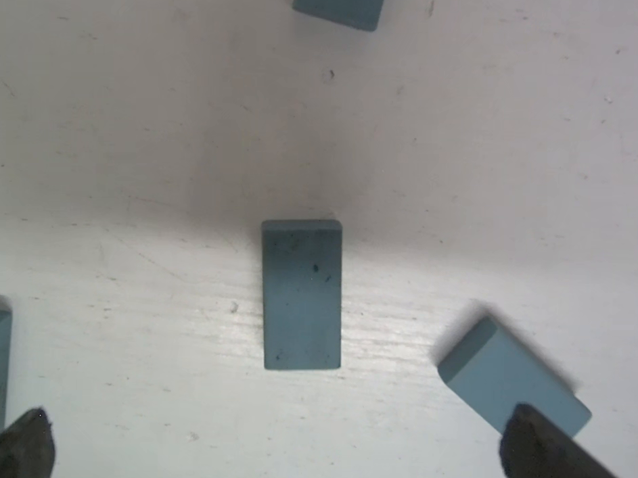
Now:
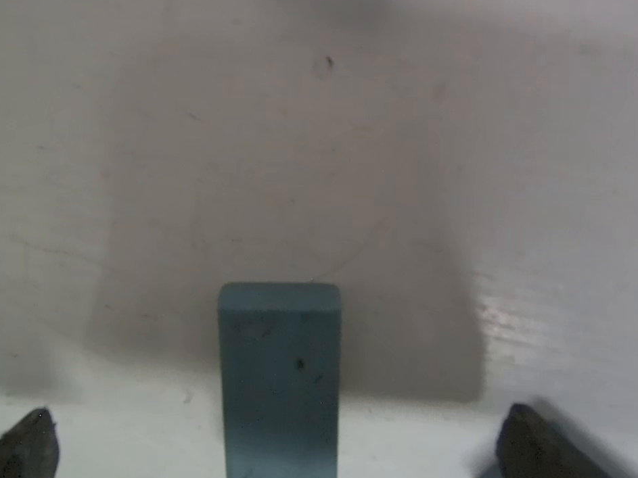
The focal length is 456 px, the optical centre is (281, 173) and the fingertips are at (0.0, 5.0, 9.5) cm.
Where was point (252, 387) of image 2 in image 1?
[283, 287]
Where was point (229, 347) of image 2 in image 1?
[268, 260]
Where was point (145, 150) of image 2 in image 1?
[214, 130]
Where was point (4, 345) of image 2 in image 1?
[107, 272]
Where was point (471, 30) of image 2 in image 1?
[416, 54]
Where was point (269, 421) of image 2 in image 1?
[294, 312]
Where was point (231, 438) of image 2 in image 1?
[268, 326]
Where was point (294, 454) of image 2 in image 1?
[312, 336]
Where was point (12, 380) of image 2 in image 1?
[110, 298]
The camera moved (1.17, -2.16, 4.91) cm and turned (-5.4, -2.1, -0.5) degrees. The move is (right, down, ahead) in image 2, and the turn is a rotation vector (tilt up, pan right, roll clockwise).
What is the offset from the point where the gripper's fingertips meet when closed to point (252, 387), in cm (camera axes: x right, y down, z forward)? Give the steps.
Same point in image 1: (283, 287)
Lens distortion: small
Corrected for the turn = (283, 287) rotated by (5.4, 2.1, 0.5) degrees = (299, 242)
Disparity in y = 242 - 387 = -145 px
Pixels from centre = 242 - 173 = 69 px
Depth = (focal length × move down - pixels from centre × move ahead) / disparity = (456 × (-2.16) - 69 × 4.91) / (-145) = (-984.96 - 338.79) / (-145) = -1323.75 / (-145) = 9.1 cm
Right of the camera ≈ -0.6 cm
Down from the camera ≈ 4.0 cm
From the fingertips = (right, down, depth) - fingertips = (-0.6, 4.0, 9.1) - (0.0, 5.0, 9.5) = (-0.6, -1.0, -0.4) cm
Would the fingertips close on that exact spot? maybe
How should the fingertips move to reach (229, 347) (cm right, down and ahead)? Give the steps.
Same point in image 1: (268, 260)
Lens distortion: small
Corrected for the turn = (268, 260) rotated by (5.4, 2.1, 0.5) degrees = (284, 216)
Disparity in y = 216 - 347 = -131 px
Pixels from centre = 216 - 173 = 43 px
Depth = (focal length × move down - pixels from centre × move ahead) / disparity = (456 × (-2.16) - 43 × 4.91) / (-131) = (-984.96 - 211.13) / (-131) = -1196.09 / (-131) = 9.1 cm
Right of the camera ≈ -1.0 cm
Down from the camera ≈ 3.3 cm
From the fingertips = (right, down, depth) - fingertips = (-1.0, 3.3, 9.1) - (0.0, 5.0, 9.5) = (-1.0, -1.7, -0.4) cm
Would the fingertips close on that exact spot? maybe
